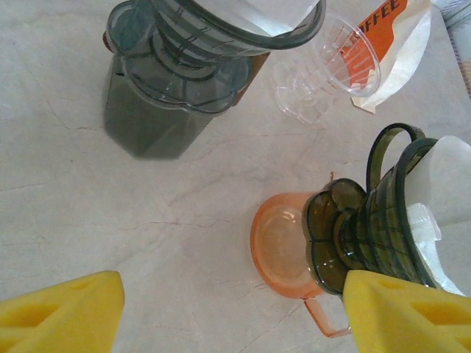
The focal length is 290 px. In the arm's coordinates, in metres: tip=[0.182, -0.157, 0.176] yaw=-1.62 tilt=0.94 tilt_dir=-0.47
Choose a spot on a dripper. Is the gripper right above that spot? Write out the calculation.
Dripper: at (368, 228)
Where the gripper would land: (133, 288)
Gap right in the image ≈ 0.106 m
Gap up in the image ≈ 0.033 m
Image right, in the arm's axes = (cos(yaw), sin(yaw)) = (cos(-1.62), sin(-1.62)) = (-0.049, -0.999)
Image up, in the arm's axes = (-sin(yaw), cos(yaw)) = (0.999, -0.049)
Move = gap right × image right + gap up × image up = 0.106 × (-0.049, -0.999) + 0.033 × (0.999, -0.049) = (0.028, -0.108) m
Goal = tip + move = (0.182, -0.157) + (0.028, -0.108) = (0.210, -0.265) m
Length of the move = √(0.028² + (-0.108)²) = 0.112 m
Lined up (within 0.02 m)? 0.112 ≥ 0.02, so no
